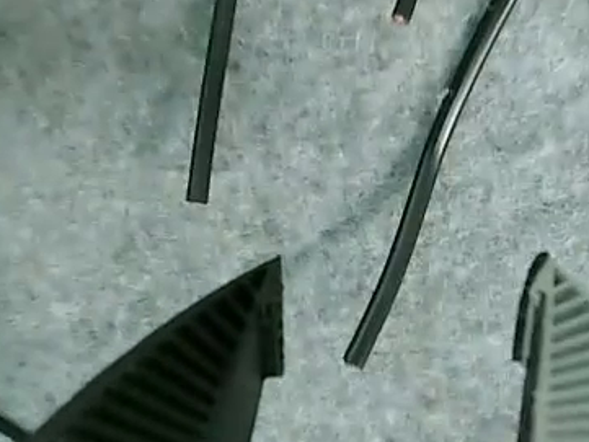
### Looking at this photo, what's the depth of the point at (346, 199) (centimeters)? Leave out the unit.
18.3

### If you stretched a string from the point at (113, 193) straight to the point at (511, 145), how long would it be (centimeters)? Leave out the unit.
9.9

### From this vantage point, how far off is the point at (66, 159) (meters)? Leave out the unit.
0.185

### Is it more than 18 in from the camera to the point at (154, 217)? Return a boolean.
False

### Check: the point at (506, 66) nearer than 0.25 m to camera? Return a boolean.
True

